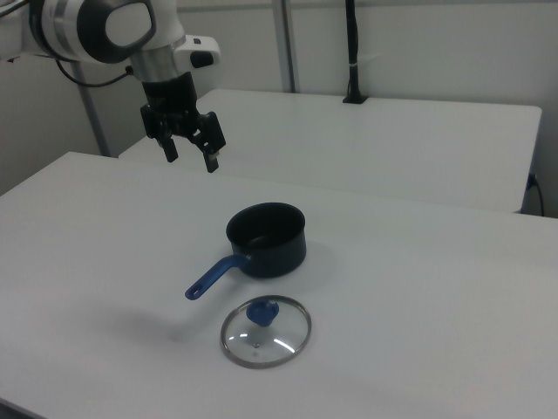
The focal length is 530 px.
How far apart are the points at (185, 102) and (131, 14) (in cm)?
16.7
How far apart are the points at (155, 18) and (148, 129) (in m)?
0.221
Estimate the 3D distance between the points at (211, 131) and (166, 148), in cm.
12.5
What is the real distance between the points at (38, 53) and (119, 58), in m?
0.122
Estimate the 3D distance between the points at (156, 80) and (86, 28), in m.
0.154
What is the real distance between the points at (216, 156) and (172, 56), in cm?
17.8
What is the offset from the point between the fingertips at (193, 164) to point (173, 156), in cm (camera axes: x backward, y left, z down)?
-2.0, 3.6, -1.5
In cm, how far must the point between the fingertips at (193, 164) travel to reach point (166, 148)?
5.2
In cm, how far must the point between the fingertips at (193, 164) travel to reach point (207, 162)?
5.4
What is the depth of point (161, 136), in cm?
87.1
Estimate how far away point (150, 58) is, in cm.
74.1
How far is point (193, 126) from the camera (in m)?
0.823
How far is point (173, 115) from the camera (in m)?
0.832
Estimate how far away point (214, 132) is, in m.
0.817
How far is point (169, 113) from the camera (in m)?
0.799
